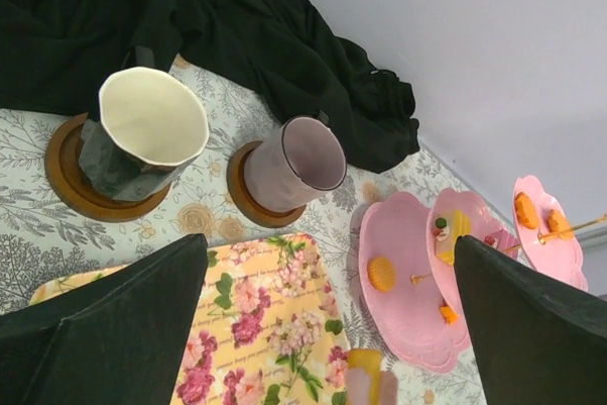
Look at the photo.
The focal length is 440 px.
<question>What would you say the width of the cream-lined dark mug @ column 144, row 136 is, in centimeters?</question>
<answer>7.8cm.</answer>
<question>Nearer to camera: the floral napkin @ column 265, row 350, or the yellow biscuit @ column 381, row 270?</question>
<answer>The floral napkin.</answer>
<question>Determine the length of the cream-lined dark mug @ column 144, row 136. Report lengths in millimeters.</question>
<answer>111mm.</answer>
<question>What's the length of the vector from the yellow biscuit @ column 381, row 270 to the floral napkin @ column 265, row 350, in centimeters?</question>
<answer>21.1cm.</answer>
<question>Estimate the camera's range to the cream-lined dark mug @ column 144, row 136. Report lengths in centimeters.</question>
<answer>39.8cm.</answer>
